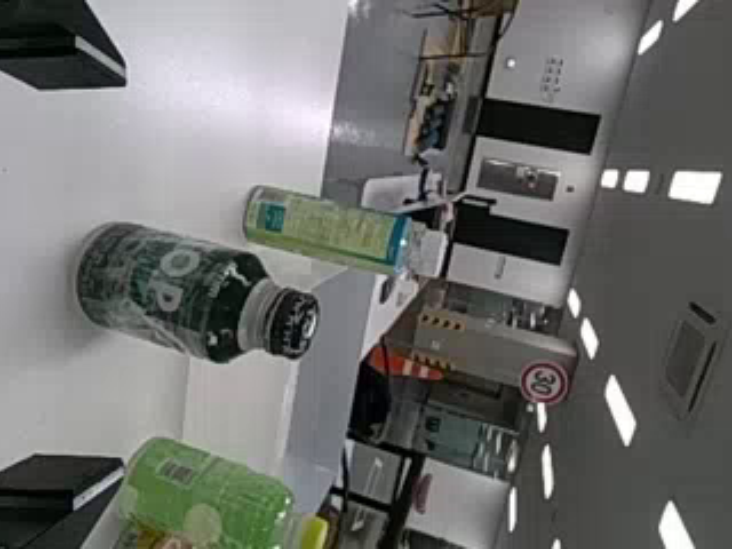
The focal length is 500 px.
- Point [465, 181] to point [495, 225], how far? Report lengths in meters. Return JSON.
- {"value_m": 0.97}
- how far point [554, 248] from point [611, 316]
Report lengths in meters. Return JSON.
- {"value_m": 3.11}
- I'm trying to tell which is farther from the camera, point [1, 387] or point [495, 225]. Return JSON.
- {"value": "point [495, 225]"}
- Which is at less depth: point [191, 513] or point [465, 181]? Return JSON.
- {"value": "point [191, 513]"}
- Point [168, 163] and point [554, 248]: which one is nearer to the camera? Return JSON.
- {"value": "point [168, 163]"}
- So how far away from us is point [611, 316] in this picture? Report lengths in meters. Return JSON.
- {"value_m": 6.00}
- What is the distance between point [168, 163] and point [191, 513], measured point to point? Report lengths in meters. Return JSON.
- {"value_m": 0.24}
